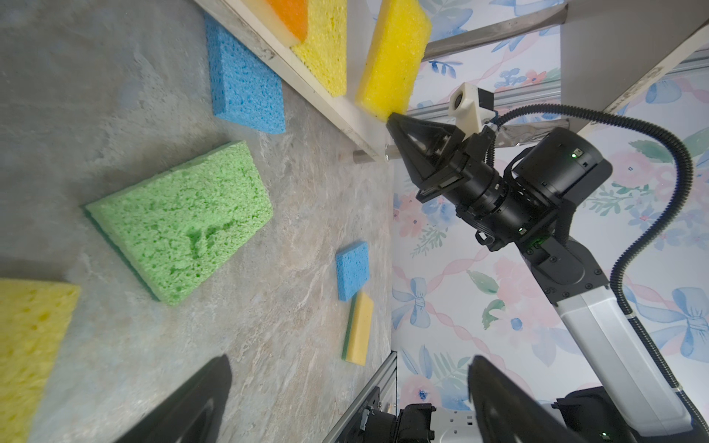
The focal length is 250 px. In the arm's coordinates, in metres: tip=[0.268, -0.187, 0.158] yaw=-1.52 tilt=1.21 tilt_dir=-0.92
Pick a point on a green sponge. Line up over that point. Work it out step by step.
Green sponge: at (180, 220)
Going straight down, the gripper lands at: (130, 326)
Gap right in the picture ≈ 0.014 m
Gap up in the picture ≈ 0.062 m
Picture right, in the arm's axes = (cos(yaw), sin(yaw)) = (cos(-1.52), sin(-1.52)) = (0.051, -0.999)
Picture up, in the arm's axes = (-sin(yaw), cos(yaw)) = (0.999, 0.051)
Move = gap right × picture right + gap up × picture up = 0.014 × (0.051, -0.999) + 0.062 × (0.999, 0.051) = (0.063, -0.011) m
Goal = tip + move = (0.268, -0.187) + (0.063, -0.011) = (0.331, -0.198) m
Length of the move = √(0.063² + (-0.011)²) = 0.064 m
Lined up to begin with (within 0.02 m)? 0.064 ≥ 0.02, so no
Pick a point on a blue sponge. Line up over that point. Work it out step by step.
Blue sponge: at (353, 257)
Going straight down, the gripper lands at: (130, 326)
Gap right in the picture ≈ 0.324 m
Gap up in the picture ≈ 0.034 m
Picture right, in the arm's axes = (cos(yaw), sin(yaw)) = (cos(-1.52), sin(-1.52)) = (0.051, -0.999)
Picture up, in the arm's axes = (-sin(yaw), cos(yaw)) = (0.999, 0.051)
Move = gap right × picture right + gap up × picture up = 0.324 × (0.051, -0.999) + 0.034 × (0.999, 0.051) = (0.050, -0.322) m
Goal = tip + move = (0.268, -0.187) + (0.050, -0.322) = (0.318, -0.509) m
Length of the move = √(0.050² + (-0.322)²) = 0.326 m
Lined up to begin with (within 0.02 m)? 0.326 ≥ 0.02, so no
